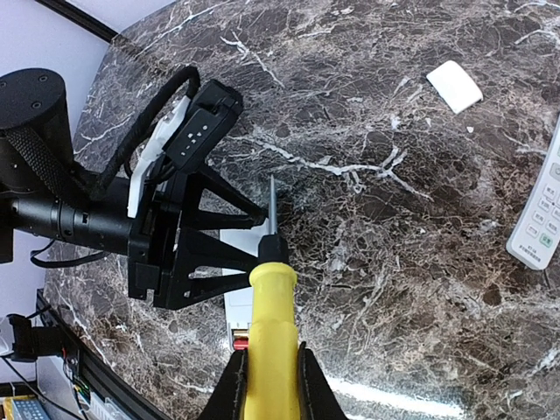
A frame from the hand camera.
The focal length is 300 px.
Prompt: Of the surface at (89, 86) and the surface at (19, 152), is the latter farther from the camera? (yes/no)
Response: no

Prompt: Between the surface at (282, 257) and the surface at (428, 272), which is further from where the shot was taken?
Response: Measured from the camera, the farther of the surface at (428, 272) and the surface at (282, 257) is the surface at (428, 272).

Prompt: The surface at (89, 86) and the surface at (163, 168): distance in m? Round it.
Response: The distance separating the surface at (89, 86) and the surface at (163, 168) is roughly 0.71 meters.

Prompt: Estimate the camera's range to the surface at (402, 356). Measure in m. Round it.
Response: The picture puts the surface at (402, 356) at a depth of 0.21 meters.

